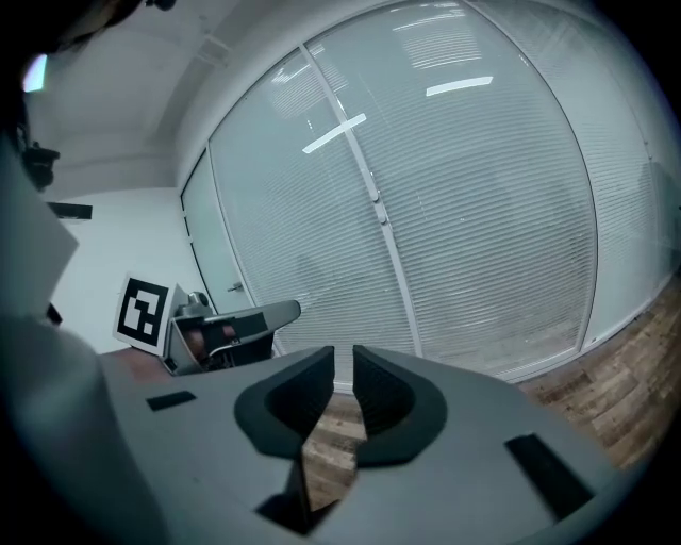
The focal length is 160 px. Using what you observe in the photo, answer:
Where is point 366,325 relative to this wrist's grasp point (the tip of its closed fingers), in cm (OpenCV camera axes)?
(14.4, 24.6, 74.1)

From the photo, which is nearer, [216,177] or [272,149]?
[272,149]

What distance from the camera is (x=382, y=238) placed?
2.272 ft

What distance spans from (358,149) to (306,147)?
291 mm

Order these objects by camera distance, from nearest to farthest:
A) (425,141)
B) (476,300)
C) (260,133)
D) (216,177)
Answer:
1. (425,141)
2. (476,300)
3. (260,133)
4. (216,177)

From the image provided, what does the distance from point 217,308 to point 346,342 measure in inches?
63.83

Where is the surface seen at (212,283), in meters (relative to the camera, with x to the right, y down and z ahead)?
(-1.413, 0.145, 1.480)

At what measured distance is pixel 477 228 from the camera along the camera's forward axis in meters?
0.516

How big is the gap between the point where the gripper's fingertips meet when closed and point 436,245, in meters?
0.658

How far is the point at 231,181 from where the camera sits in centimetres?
95.1

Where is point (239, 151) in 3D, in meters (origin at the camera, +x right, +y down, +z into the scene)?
(-0.703, -0.824, 0.853)

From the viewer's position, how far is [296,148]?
2.337 feet

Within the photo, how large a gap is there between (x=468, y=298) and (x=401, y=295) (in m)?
0.306

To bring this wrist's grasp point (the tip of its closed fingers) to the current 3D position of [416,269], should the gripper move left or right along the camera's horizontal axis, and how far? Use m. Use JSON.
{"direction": "right", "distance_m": 0.336}

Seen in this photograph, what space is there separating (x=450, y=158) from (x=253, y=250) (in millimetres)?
1204

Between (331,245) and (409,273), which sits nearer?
(409,273)

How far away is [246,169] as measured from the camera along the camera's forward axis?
2.847ft

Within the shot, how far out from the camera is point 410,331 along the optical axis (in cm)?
75.7

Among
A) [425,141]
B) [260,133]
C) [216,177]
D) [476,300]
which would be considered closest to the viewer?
[425,141]

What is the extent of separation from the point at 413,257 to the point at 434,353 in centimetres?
53.8

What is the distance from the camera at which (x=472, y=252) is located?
0.547 metres

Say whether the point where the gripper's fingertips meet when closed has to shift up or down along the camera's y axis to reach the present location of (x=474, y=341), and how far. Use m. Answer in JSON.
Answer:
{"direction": "down", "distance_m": 0.296}

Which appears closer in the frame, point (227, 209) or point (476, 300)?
point (476, 300)

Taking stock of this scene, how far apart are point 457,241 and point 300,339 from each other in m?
1.105

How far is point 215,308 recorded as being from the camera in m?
1.616

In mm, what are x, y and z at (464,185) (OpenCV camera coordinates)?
(480, -331, 494)

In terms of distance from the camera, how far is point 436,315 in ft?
2.219
